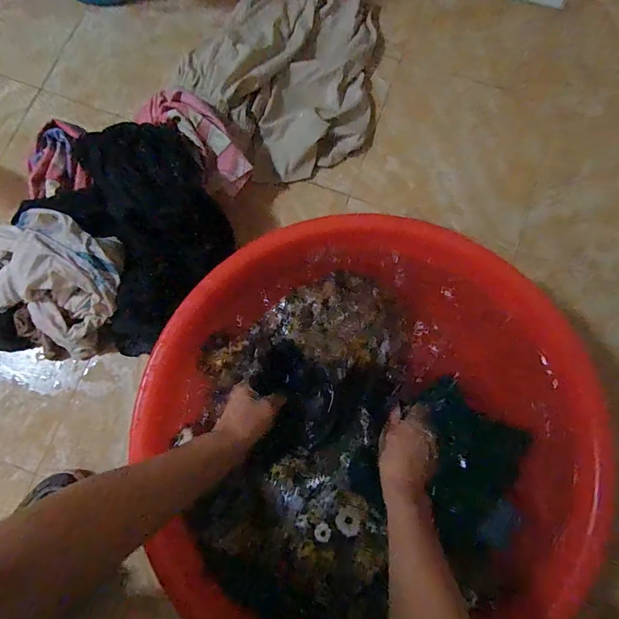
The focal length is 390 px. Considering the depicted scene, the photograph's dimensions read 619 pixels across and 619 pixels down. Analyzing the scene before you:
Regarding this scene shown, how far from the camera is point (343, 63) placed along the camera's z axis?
2.334 feet

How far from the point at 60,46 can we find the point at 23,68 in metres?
0.07

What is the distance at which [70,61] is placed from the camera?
0.71m

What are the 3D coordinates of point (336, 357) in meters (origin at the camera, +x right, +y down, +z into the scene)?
(0.035, 0.063, 0.508)

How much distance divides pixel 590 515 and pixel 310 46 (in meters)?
0.83

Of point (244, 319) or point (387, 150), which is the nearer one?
point (244, 319)

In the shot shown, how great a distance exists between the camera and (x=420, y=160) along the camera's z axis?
708 millimetres

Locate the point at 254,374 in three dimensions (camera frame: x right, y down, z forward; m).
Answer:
(-0.070, 0.083, 0.492)

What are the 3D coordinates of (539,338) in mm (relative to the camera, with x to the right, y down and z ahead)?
(284, 36, 485)

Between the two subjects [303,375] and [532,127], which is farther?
[532,127]

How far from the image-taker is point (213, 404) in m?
0.47

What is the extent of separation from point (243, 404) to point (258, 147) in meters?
0.46

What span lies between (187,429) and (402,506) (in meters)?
0.26

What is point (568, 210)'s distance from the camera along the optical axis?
0.68 metres

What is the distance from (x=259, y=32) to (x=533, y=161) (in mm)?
532

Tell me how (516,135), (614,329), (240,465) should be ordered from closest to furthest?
(240,465) → (614,329) → (516,135)

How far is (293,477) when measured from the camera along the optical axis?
0.44 meters

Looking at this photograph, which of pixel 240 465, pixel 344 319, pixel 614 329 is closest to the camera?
pixel 240 465

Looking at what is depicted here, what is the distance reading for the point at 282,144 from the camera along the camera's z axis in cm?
68.3

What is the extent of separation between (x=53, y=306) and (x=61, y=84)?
1.467ft

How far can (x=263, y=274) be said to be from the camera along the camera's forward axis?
49.6 centimetres

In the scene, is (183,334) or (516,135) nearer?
(183,334)

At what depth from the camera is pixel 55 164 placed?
1.916 feet
